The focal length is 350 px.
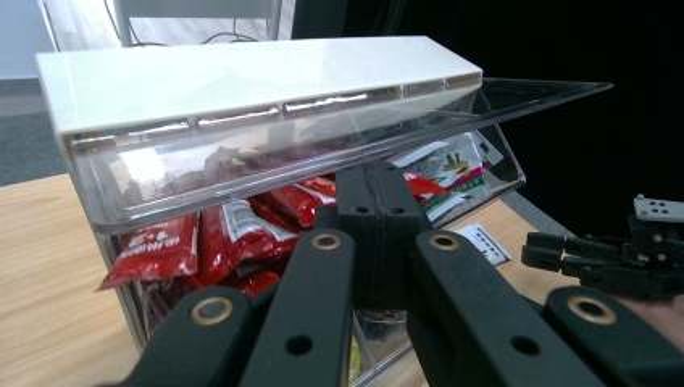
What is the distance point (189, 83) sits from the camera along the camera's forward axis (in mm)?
164

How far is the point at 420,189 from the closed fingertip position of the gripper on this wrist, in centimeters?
6.4

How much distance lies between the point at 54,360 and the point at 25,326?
0.143 feet

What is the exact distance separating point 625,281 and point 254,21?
2609 mm

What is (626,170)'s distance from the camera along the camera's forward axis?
1045 millimetres

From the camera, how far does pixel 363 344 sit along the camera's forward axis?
0.866ft

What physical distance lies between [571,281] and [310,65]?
0.50 meters

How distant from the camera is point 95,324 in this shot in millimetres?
310

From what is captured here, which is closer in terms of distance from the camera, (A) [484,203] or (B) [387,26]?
(A) [484,203]

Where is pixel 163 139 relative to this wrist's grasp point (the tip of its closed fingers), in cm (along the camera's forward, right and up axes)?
(3.9, -8.0, 1.8)

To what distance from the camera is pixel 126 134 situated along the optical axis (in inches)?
5.39

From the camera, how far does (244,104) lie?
0.534 feet

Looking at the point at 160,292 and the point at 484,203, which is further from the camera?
the point at 484,203

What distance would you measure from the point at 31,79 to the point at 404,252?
6.037ft

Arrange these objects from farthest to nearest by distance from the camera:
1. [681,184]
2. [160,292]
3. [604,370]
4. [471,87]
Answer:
[681,184] → [471,87] → [160,292] → [604,370]

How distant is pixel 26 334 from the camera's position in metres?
0.29

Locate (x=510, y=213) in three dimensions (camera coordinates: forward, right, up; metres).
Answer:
(0.570, 0.275, -0.032)

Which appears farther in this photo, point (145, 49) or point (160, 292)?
point (145, 49)

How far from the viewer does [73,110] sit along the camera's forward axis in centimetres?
13.2

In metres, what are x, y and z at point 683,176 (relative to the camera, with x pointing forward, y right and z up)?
(0.956, 0.937, 0.048)

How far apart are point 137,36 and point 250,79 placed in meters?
2.26

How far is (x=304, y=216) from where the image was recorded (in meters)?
0.14

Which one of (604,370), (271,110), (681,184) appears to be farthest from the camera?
(681,184)

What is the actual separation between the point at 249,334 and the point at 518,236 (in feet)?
1.83

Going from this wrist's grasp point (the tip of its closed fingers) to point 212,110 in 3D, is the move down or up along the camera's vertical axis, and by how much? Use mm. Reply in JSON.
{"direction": "up", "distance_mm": 32}

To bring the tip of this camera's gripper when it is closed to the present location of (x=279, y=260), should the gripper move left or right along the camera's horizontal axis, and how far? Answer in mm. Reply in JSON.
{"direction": "left", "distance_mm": 28}

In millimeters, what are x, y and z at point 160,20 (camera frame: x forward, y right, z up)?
(2167, -1133, 1085)
